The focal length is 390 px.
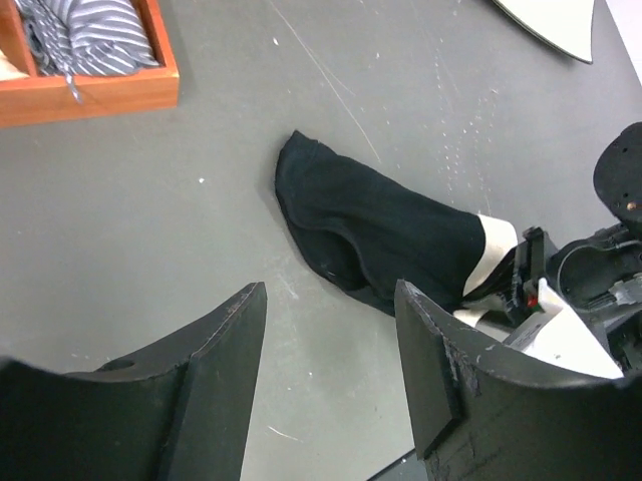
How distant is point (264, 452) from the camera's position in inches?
11.94

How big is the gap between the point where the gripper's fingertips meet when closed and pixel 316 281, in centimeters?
19.7

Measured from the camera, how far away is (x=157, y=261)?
0.300 m

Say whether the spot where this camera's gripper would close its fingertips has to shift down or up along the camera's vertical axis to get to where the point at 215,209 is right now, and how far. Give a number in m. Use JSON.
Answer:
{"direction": "up", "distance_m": 0.045}

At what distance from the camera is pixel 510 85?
493 millimetres

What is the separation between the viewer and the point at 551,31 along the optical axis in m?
0.524

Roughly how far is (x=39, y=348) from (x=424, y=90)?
425 millimetres

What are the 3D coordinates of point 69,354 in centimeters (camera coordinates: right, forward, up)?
(-17.7, 26.7, -7.8)

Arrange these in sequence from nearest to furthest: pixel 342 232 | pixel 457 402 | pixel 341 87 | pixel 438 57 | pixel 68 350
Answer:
pixel 457 402
pixel 68 350
pixel 342 232
pixel 341 87
pixel 438 57

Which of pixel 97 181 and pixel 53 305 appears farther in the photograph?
pixel 97 181

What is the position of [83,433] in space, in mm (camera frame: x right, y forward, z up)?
(-29, 47, -23)

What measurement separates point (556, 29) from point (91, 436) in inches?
26.35

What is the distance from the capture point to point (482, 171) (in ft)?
1.463

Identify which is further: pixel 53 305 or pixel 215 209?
pixel 215 209

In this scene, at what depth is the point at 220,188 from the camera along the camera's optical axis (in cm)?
32.8

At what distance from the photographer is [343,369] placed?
34.0 cm

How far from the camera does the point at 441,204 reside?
397mm

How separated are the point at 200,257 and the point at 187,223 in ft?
0.094

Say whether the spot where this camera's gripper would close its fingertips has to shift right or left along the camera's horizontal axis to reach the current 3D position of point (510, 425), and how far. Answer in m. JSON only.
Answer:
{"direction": "right", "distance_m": 0.025}

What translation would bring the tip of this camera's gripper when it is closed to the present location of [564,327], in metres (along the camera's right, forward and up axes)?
(0.129, 0.062, -0.028)

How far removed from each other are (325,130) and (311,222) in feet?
0.315

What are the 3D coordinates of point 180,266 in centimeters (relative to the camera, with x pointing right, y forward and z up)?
(-11.4, 30.5, -1.9)

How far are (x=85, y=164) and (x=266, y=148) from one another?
5.62 inches

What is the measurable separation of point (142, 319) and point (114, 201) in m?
0.091

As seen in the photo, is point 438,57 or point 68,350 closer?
point 68,350

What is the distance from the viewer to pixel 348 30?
411 mm

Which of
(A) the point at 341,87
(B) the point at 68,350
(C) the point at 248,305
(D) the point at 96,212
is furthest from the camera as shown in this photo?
(A) the point at 341,87
